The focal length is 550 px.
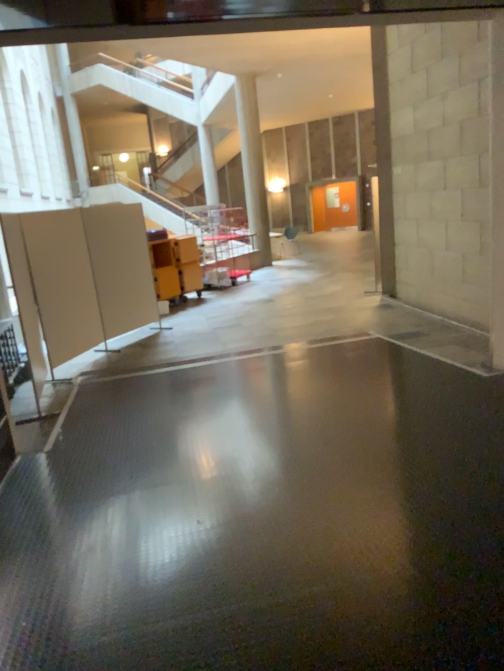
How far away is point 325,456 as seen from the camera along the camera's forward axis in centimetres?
338

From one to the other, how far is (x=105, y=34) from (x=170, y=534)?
3185 mm

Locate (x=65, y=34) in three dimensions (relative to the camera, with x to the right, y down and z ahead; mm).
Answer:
(-1240, -1985, 3641)

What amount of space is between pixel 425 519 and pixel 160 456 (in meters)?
1.83

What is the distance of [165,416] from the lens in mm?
4469

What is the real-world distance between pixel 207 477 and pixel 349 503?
2.99 feet

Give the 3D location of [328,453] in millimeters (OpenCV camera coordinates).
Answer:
(465, 744, 3408)

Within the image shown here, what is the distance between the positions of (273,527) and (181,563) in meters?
0.47

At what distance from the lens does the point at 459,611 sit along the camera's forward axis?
195cm

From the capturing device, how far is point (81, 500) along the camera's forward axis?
10.4ft

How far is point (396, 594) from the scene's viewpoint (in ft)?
6.80

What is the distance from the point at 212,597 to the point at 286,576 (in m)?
0.31

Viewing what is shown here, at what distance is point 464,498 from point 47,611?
1950mm

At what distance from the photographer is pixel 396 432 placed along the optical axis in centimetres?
361

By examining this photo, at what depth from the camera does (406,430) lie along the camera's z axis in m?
3.60

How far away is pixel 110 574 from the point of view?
2438mm

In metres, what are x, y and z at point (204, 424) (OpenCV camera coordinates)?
(-0.37, 0.69, 4.19)

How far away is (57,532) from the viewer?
285 centimetres
